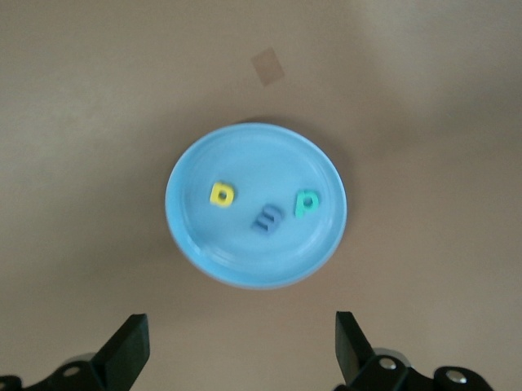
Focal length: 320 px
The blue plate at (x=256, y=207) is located 20.7 centimeters from the end effector's fingertips.
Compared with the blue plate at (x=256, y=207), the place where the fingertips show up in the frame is lower.
